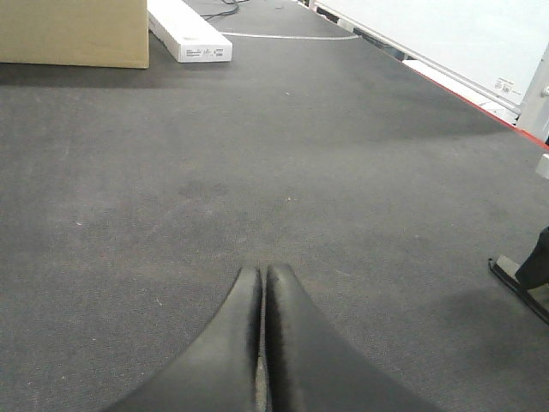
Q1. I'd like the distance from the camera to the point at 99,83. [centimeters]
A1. 87.6 cm

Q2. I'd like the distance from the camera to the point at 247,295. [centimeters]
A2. 9.7 cm

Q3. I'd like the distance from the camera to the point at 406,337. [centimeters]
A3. 43.2 cm

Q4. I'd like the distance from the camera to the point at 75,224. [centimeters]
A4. 51.0 cm

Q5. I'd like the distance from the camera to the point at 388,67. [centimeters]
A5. 124.3 cm

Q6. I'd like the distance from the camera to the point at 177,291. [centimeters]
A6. 44.3 cm

